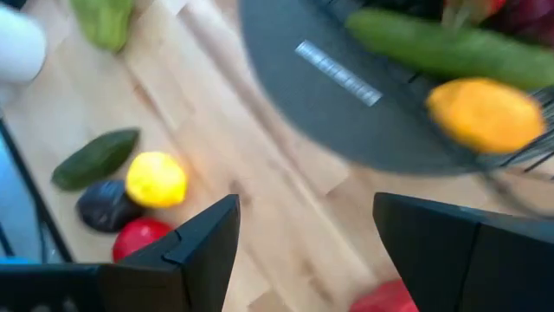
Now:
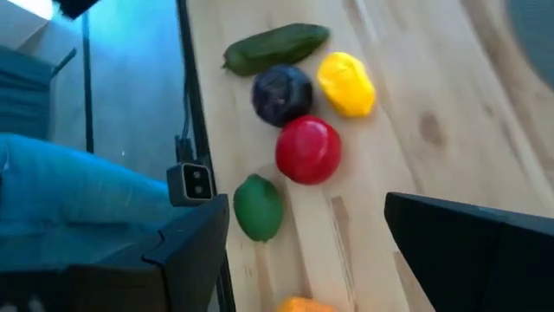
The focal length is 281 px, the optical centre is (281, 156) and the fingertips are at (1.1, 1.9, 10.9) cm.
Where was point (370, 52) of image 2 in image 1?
[174, 139]
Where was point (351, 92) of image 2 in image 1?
[155, 192]
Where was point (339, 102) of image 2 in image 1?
[151, 202]
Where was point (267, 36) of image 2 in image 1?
[83, 153]
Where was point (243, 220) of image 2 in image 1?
out of view
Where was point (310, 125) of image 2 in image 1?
[133, 232]
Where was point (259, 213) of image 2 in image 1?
out of view
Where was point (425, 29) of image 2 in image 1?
[208, 108]
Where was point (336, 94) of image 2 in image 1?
[144, 197]
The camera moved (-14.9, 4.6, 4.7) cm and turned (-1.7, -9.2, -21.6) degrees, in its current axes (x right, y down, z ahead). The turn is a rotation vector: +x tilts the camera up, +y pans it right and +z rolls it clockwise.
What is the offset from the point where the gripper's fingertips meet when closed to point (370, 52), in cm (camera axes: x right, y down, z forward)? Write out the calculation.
Same point in image 1: (174, 139)
Lens distortion: small
Corrected for the turn = (174, 139) rotated by (1.7, 9.2, 21.6) degrees = (236, 103)
Shift in x = 236 − 370 = -134 px
Pixels from centre = 236 − 281 = -45 px
Depth = (focal length × move right − pixels from centre × move ahead) / shift = (281 × (-14.9) − (-45) × 4.7) / (-134) = (-4186.9 − (-211.5)) / (-134) = -3975.4 / (-134) = 29.7 cm
Right of the camera = (x − centre x) × depth / focal length = (370 − 281) × 29.7 / 281 = 9.4 cm
Down from the camera = (y − centre y) × depth / focal length = (52 − 156) × 29.7 / 281 = -11.0 cm
Offset = (right, down, depth) − fingertips = (9.4, -11.0, 29.7) − (1.1, 1.9, 10.9) = (8.3, -12.9, 18.8) cm
If I closed now, would that point be between the fingertips? no
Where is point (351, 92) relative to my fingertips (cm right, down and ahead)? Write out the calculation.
Same point in image 1: (155, 192)
Lens distortion: small
Corrected for the turn = (155, 192) rotated by (1.7, 9.2, 21.6) degrees = (203, 144)
Shift in x = 203 − 351 = -148 px
Pixels from centre = 203 − 281 = -78 px
Depth = (focal length × move right − pixels from centre × move ahead) / shift = (281 × (-14.9) − (-78) × 4.7) / (-148) = (-4186.9 − (-366.6)) / (-148) = -3820.3 / (-148) = 25.8 cm
Right of the camera = (x − centre x) × depth / focal length = (351 − 281) × 25.8 / 281 = 6.4 cm
Down from the camera = (y − centre y) × depth / focal length = (92 − 156) × 25.8 / 281 = -5.9 cm
Offset = (right, down, depth) − fingertips = (6.4, -5.9, 25.8) − (1.1, 1.9, 10.9) = (5.3, -7.8, 14.9) cm
If I closed now, would that point be between the fingertips? no
